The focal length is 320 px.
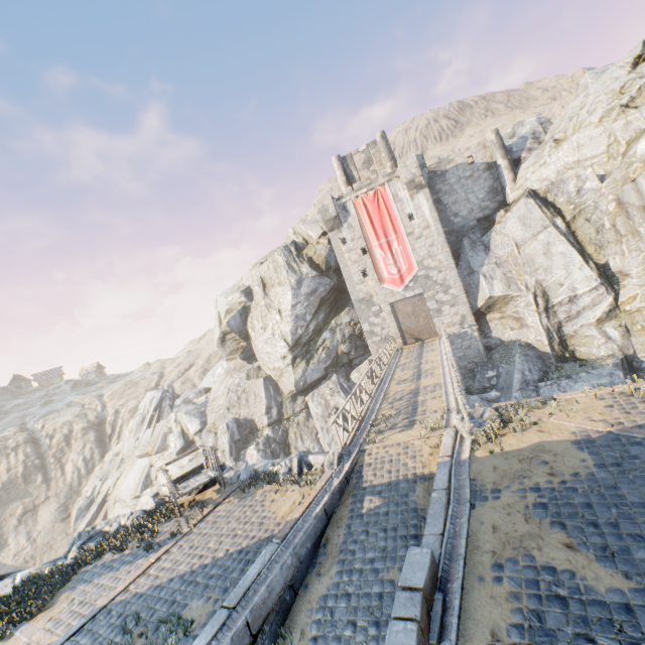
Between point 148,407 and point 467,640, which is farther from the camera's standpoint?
point 148,407

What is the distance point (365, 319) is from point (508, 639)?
25.3 metres

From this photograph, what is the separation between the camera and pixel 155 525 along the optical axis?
1106cm

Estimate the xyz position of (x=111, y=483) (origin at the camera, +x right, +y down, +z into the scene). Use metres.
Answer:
(-23.79, 18.12, 36.34)

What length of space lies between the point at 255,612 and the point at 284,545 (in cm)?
152

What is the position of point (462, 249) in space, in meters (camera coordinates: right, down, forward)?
(12.34, -6.46, 28.50)

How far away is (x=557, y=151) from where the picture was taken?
23406mm

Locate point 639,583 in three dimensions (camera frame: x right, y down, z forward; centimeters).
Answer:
(432, 355, 439)

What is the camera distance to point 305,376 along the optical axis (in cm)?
3088

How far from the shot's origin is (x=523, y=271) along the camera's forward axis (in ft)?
79.3

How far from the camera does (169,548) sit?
9406mm

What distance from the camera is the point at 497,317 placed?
25.9 metres

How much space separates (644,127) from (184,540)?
3135 centimetres

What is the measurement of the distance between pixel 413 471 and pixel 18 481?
52.0m

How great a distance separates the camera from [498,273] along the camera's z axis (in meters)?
25.5

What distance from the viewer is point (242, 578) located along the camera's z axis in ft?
22.9

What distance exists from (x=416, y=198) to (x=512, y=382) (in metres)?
16.0

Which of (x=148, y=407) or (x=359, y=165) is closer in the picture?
(x=359, y=165)

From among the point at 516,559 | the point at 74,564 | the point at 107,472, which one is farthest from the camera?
the point at 107,472

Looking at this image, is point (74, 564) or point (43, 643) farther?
point (74, 564)

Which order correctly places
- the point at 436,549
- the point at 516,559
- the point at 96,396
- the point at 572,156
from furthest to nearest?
the point at 96,396, the point at 572,156, the point at 436,549, the point at 516,559

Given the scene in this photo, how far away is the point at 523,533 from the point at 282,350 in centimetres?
2670

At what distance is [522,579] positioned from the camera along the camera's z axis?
16.4ft
